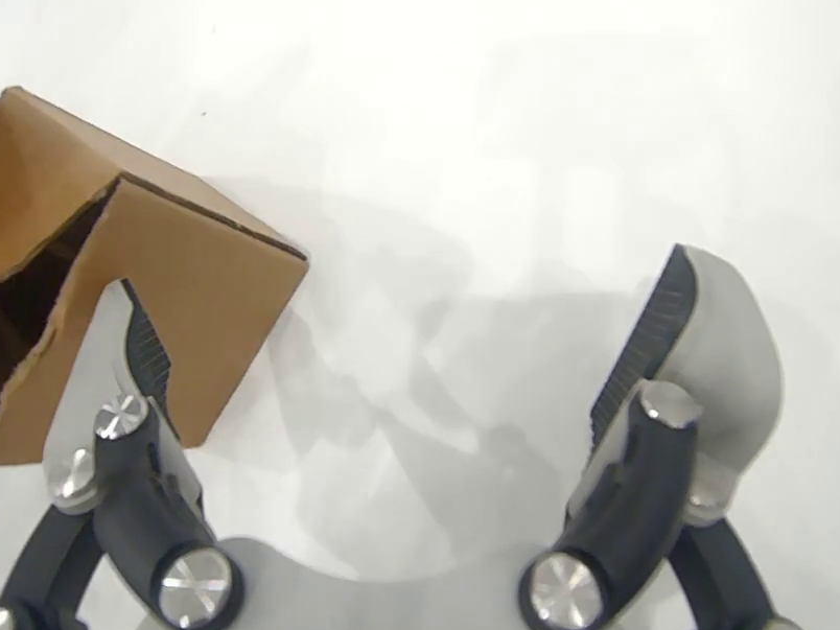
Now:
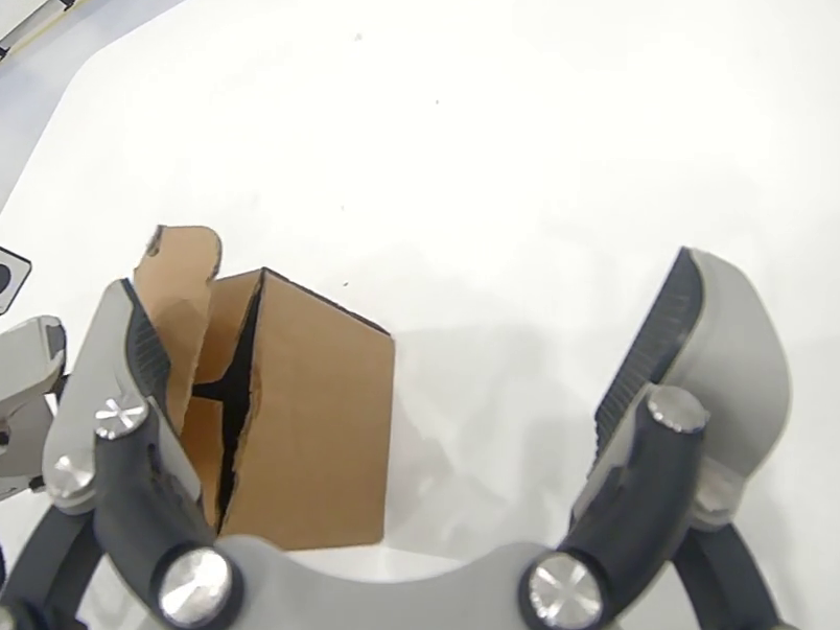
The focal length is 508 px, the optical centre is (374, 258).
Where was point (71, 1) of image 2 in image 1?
out of view
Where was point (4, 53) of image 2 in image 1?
out of view
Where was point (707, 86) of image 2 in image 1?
out of view
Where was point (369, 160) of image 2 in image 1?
out of view
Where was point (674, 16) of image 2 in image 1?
out of view
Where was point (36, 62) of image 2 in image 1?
out of view
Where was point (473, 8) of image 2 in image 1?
out of view
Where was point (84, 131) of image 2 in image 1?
out of view
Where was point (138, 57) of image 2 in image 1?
out of view
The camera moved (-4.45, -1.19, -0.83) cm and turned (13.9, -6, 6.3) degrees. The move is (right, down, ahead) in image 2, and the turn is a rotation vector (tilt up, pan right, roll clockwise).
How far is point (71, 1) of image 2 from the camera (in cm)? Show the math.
Match in image 1: out of view, so can't triangulate
Estimated depth ≈ 406.5 cm
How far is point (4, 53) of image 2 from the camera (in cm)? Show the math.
Match in image 1: out of view, so can't triangulate
Estimated depth ≈ 442.6 cm
